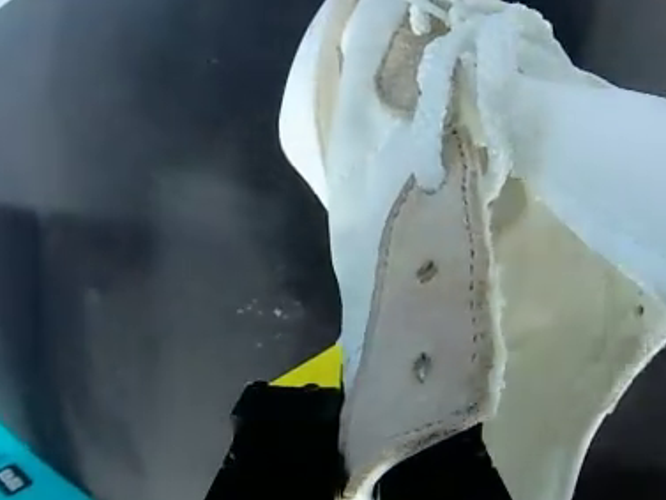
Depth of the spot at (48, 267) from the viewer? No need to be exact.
29 cm

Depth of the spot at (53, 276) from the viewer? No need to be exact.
28 cm

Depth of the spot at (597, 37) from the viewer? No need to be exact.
17 cm

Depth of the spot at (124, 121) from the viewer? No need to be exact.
25 cm

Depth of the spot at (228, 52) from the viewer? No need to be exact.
22 cm

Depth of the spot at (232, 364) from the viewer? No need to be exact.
24 cm

